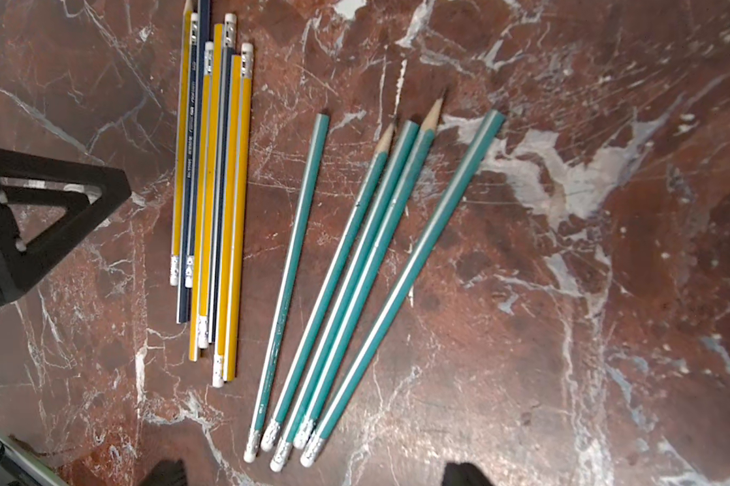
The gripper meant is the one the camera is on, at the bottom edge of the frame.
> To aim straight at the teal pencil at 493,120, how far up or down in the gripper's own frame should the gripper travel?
up: 1.7 inches
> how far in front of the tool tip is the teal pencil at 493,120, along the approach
approx. 4.8 inches
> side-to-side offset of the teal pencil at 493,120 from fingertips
right: 2.9 inches
